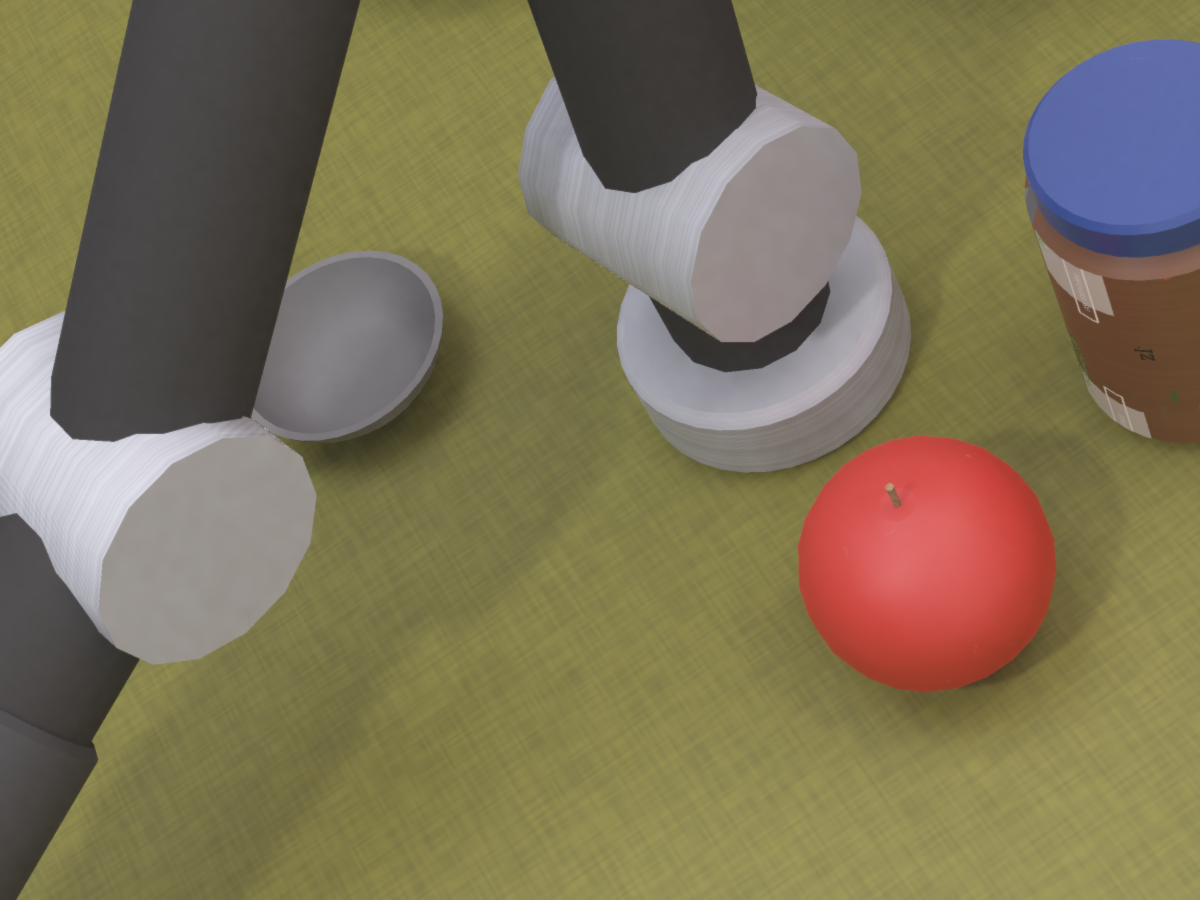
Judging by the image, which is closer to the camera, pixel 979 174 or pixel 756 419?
pixel 756 419

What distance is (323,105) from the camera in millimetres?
660

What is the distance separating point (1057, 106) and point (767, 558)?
18.2cm

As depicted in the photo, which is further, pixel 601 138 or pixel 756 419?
pixel 756 419

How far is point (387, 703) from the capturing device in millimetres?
857

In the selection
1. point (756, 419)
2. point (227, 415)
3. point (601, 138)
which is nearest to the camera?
point (227, 415)

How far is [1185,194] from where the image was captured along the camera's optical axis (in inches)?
28.10

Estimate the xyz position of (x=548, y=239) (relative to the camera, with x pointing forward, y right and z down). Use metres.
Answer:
(0.941, -0.019, -0.078)

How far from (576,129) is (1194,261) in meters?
0.186

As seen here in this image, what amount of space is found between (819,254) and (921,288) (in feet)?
0.291

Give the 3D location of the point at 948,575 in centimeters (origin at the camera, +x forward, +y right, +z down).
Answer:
(73.5, 10.1, 3.6)

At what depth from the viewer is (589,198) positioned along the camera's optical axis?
0.780 meters

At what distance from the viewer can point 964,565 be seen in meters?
0.735

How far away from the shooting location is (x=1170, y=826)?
0.741 metres

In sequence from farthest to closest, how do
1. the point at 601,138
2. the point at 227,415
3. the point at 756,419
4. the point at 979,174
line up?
the point at 979,174 > the point at 756,419 > the point at 601,138 > the point at 227,415

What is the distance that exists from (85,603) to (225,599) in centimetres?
4.3

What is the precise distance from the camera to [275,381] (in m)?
0.934

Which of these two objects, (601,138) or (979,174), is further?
(979,174)

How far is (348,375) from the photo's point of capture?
0.934 meters

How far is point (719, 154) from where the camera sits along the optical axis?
752 mm

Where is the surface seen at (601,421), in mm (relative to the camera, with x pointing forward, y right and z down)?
(889, 1, -10)

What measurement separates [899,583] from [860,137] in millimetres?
235
